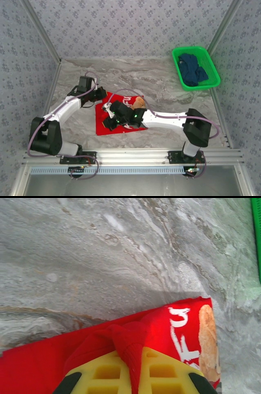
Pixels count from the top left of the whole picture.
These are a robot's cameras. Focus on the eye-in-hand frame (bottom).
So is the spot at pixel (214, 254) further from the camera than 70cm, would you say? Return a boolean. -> False
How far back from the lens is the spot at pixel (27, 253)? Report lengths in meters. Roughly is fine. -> 0.17m
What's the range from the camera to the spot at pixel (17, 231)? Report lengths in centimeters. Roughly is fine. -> 16cm
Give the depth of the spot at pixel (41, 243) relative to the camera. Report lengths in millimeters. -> 174mm
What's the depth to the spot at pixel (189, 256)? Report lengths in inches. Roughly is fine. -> 12in
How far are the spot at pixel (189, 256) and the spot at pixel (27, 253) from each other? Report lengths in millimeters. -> 263mm
